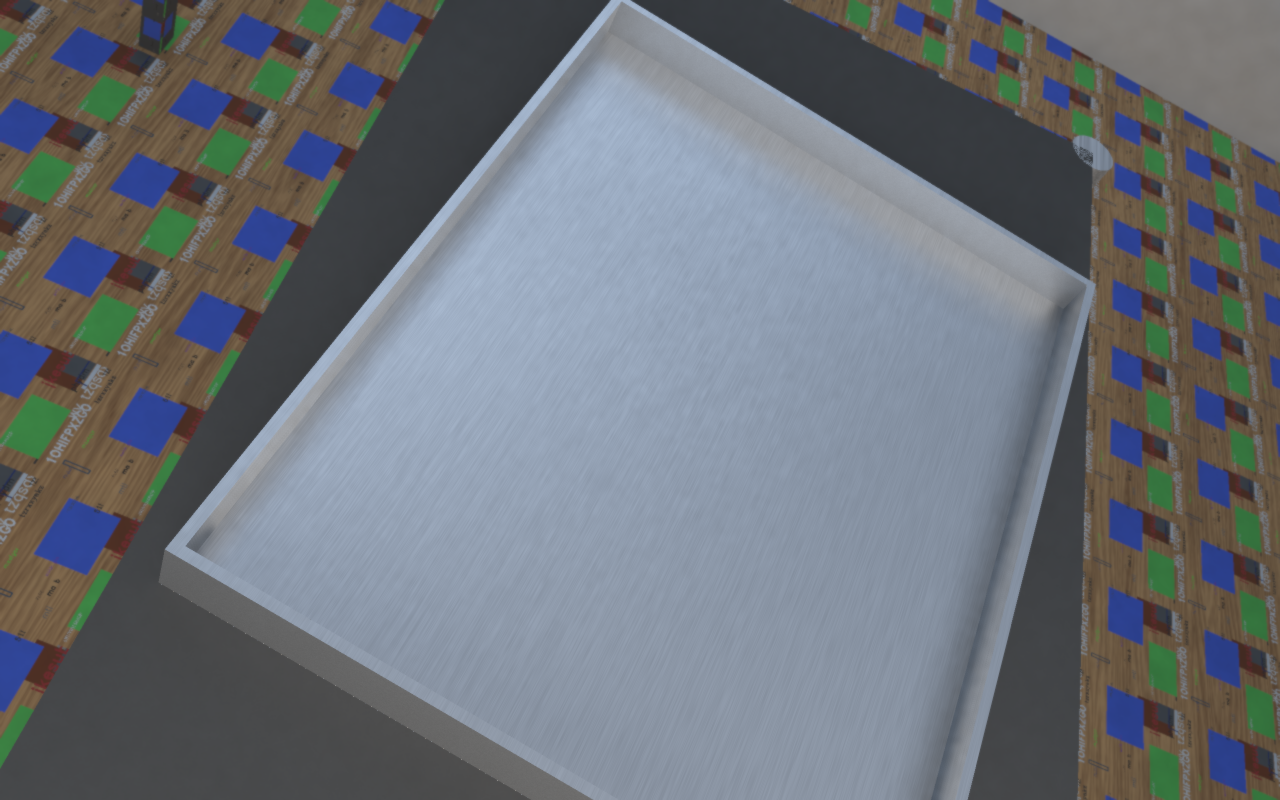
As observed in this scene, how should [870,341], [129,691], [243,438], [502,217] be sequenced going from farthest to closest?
[870,341]
[502,217]
[243,438]
[129,691]

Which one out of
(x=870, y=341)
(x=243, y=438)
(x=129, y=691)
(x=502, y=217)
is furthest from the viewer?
(x=870, y=341)

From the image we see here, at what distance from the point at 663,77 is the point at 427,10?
2200 mm

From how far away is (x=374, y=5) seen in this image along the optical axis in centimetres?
255.8

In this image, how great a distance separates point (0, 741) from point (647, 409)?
1.458 meters

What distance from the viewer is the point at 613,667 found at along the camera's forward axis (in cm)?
38.4

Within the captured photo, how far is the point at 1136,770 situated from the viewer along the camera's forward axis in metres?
2.208

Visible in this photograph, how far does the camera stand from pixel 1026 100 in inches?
125.73

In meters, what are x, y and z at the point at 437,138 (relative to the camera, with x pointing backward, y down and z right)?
(-0.478, -0.093, -0.072)

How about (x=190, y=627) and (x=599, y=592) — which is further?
(x=599, y=592)

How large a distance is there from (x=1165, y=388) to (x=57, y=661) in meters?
2.150

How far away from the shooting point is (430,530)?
0.387 m

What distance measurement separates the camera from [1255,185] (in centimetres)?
335.7

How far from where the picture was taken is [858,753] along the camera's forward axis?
1.303ft

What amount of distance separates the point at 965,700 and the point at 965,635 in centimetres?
2.7

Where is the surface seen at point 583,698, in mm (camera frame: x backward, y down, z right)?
(-375, 83, -16)

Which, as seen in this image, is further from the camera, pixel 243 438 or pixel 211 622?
pixel 243 438

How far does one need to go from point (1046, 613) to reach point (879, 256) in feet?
0.497

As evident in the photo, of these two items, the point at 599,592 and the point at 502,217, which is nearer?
the point at 599,592

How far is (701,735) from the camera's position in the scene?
0.382m

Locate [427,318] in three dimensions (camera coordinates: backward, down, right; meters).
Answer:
(-0.428, -0.026, -0.068)

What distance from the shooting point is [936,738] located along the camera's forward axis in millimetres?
410

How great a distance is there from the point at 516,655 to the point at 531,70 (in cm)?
24.2
